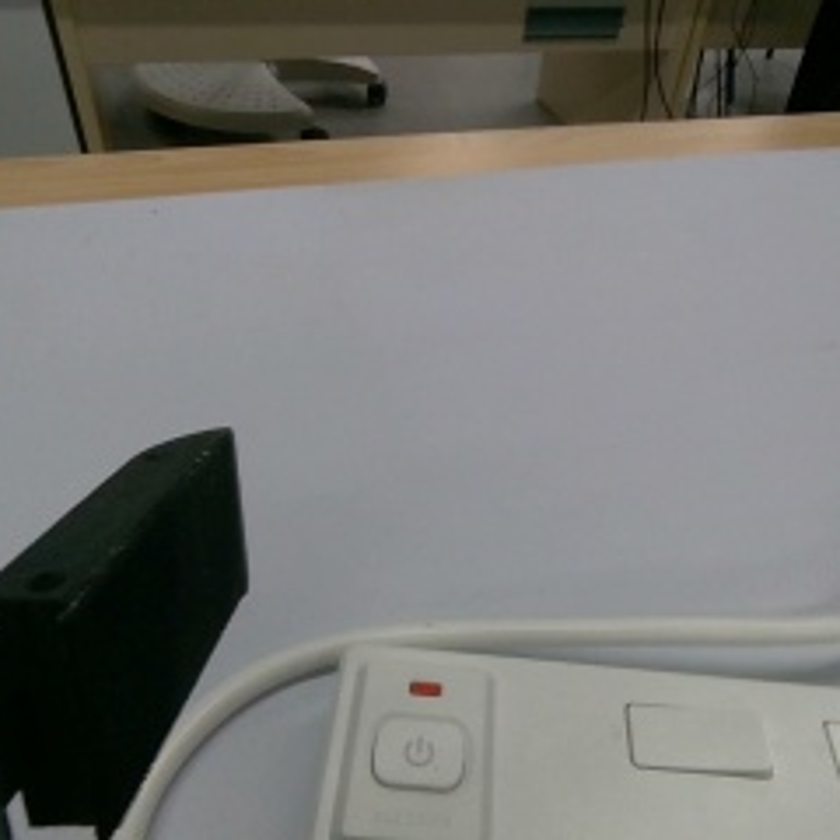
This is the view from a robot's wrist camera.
Before I do anything, I need to know how wide the power button is. Roughly is fine.
0.02 m
How far is the power strip from where the picture was taken?
a: 0.65 m
b: 0.07 m
c: 0.15 m
d: 0.32 m
c
